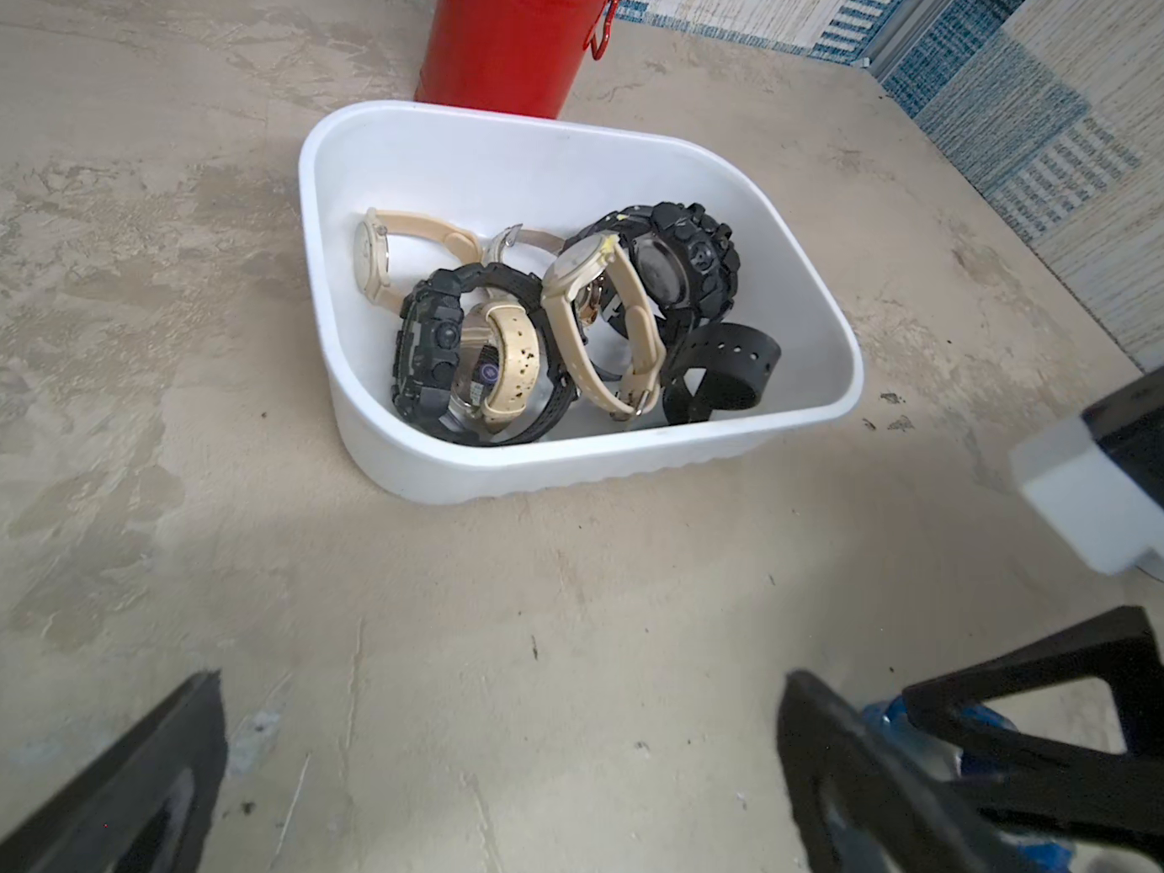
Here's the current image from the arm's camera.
Seen from the camera, which is farther off, the storage box or the cream watch located at (596,258)?
Answer: The storage box.
how far away is the black watch located at (433,314) from the camera in this shot
Answer: Approximately 0.207m.
What would a ruler say the cream watch located at (596,258) is, lengthwise?
Answer: Approximately 0.072m.
